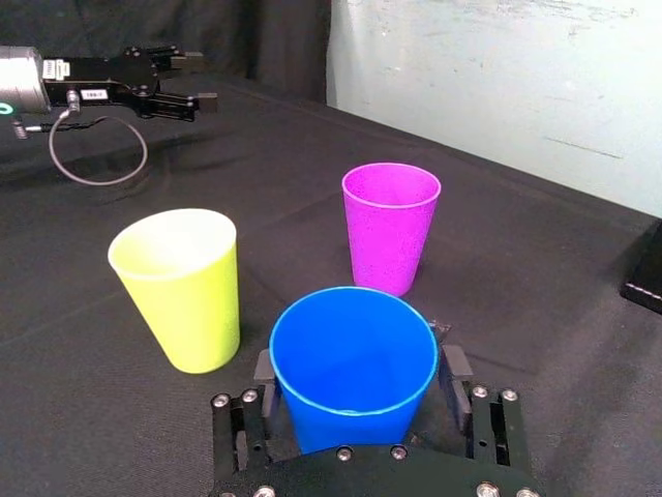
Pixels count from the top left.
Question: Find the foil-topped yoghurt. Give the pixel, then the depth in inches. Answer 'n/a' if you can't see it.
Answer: n/a

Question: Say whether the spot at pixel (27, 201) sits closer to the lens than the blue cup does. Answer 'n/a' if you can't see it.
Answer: Nope.

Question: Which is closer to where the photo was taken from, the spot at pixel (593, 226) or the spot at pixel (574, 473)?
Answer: The spot at pixel (574, 473) is closer to the camera.

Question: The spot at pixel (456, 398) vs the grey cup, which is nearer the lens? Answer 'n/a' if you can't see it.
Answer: n/a

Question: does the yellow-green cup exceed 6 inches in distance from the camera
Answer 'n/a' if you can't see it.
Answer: Yep.

